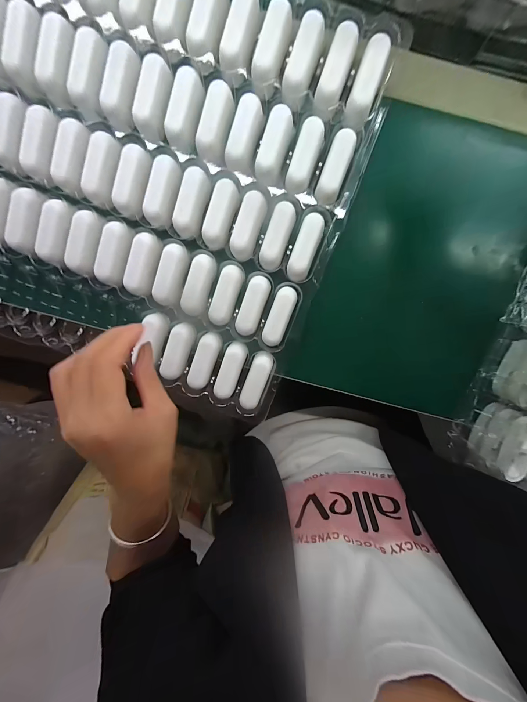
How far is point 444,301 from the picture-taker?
0.352 m

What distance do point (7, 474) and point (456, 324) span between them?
94.0 centimetres

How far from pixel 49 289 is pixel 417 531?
0.432 metres

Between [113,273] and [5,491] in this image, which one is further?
[5,491]

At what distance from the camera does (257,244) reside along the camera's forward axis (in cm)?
26.3

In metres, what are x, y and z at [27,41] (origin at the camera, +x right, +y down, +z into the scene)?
(-0.211, -0.276, 0.229)

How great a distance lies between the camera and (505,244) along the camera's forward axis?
29.0cm

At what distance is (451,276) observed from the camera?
34.1 centimetres

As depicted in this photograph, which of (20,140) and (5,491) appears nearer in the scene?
(20,140)

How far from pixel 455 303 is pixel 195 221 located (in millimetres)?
340

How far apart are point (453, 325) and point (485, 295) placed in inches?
1.91

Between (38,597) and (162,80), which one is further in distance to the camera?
(38,597)

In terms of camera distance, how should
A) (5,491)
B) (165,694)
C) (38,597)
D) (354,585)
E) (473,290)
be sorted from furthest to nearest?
(5,491)
(38,597)
(473,290)
(165,694)
(354,585)

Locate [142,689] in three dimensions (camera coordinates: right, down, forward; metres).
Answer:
(-0.095, 0.266, 0.202)

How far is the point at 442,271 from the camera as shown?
34.8cm

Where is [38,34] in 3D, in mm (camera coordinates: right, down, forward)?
(-199, -281, 228)

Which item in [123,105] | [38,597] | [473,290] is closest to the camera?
[123,105]

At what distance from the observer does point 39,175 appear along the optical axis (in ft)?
0.818

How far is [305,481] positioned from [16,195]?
16.36 inches

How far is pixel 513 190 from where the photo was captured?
28.5cm

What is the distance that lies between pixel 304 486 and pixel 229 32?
433 mm

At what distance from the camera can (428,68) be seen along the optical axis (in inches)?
11.13

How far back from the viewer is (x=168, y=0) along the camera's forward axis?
0.727ft
